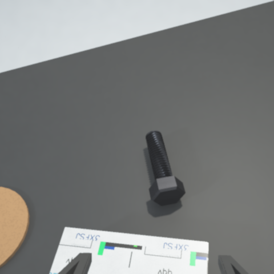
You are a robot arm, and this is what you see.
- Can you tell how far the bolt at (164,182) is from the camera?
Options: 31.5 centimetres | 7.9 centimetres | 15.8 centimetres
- 31.5 centimetres
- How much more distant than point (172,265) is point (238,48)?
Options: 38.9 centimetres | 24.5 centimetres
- 24.5 centimetres
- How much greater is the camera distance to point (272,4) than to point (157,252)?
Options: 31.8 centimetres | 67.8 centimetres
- 31.8 centimetres
